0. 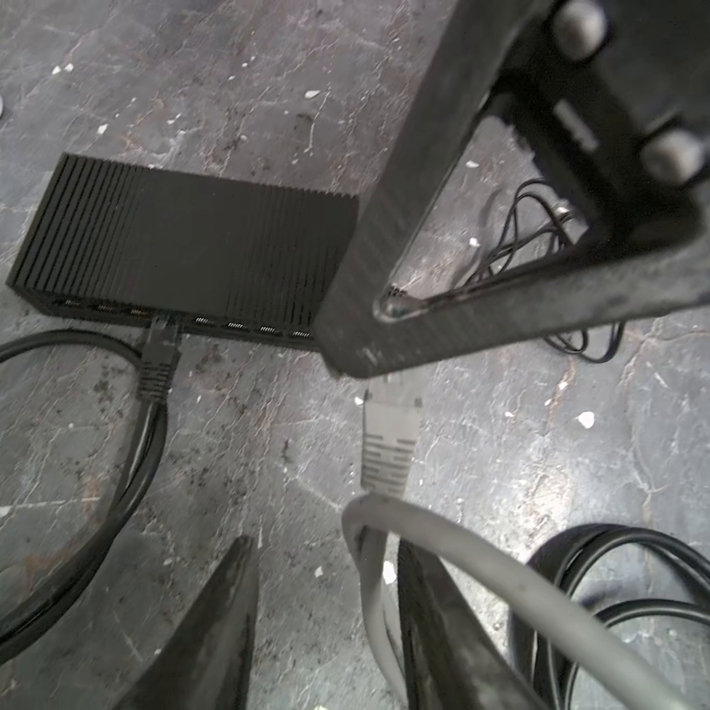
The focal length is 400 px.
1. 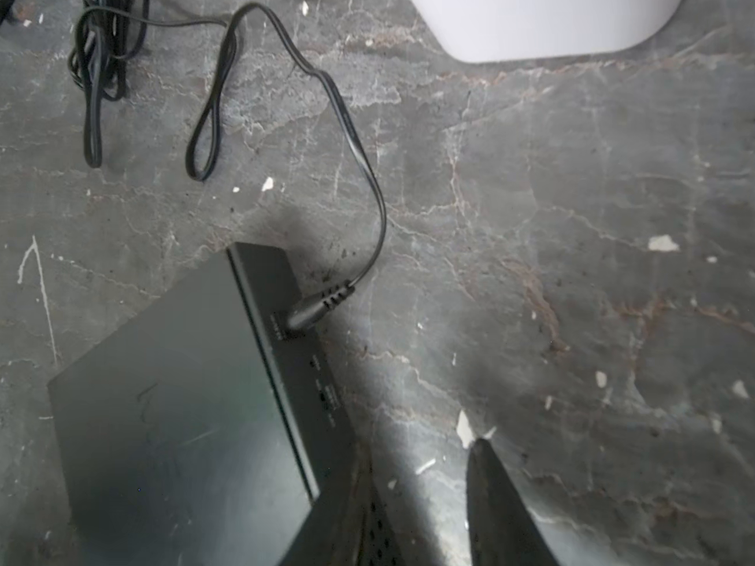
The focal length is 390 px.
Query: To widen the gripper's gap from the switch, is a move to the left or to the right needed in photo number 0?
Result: Right.
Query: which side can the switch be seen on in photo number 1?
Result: Left.
